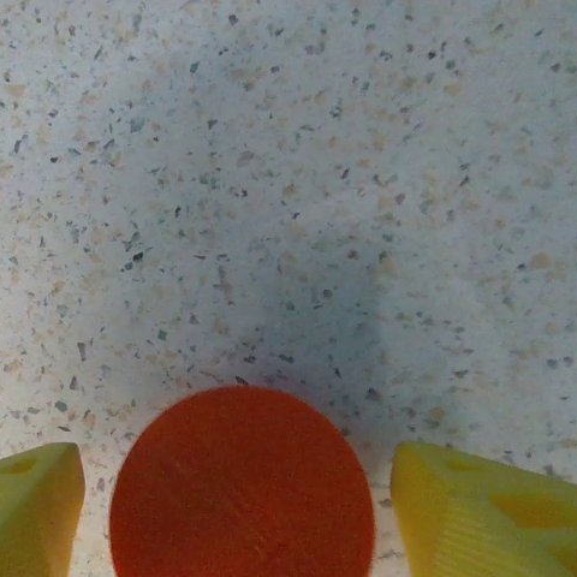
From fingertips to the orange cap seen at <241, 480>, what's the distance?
Estimated at 0.006 m.
